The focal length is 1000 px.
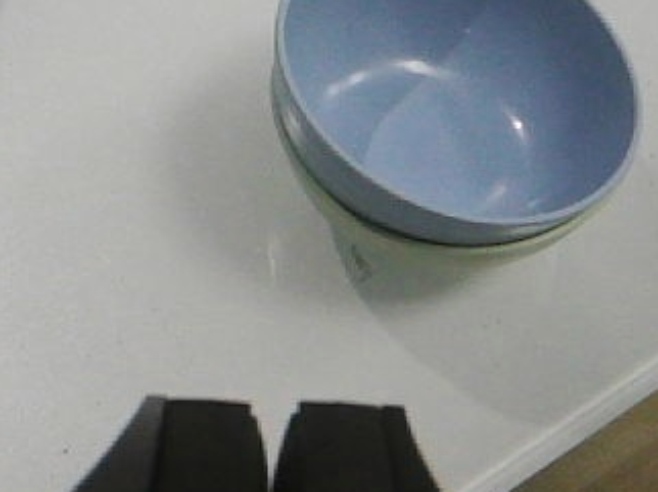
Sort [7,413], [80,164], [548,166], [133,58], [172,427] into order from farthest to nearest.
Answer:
1. [133,58]
2. [80,164]
3. [548,166]
4. [7,413]
5. [172,427]

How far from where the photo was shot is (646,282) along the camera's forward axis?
15.75 inches

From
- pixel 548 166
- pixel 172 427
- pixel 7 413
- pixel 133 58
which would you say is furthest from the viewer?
pixel 133 58

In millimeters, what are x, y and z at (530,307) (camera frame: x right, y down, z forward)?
(77, 24, 392)

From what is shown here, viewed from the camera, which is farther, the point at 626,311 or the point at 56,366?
the point at 626,311

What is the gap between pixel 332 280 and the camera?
0.39 meters

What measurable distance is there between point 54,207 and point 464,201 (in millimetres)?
163

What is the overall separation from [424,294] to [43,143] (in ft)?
0.55

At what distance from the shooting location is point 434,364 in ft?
1.24

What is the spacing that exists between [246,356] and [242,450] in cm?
27.1

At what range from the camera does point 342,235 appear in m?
0.40

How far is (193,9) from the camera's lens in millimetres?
451

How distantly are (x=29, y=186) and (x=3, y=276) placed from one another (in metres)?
0.04

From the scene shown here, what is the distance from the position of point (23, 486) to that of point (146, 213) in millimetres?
116

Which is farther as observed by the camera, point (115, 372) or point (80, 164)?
point (80, 164)

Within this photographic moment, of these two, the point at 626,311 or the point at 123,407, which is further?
the point at 626,311

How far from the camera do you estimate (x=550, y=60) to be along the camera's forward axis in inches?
15.55

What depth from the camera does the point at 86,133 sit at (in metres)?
0.41

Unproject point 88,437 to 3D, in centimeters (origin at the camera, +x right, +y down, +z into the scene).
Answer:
(-8.6, 6.9, 35.7)

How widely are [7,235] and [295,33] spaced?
0.455 feet

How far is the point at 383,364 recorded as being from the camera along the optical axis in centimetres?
37.8

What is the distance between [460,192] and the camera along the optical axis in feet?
1.30

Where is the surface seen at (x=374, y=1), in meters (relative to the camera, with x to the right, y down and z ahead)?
(0.018, -0.096, 0.395)
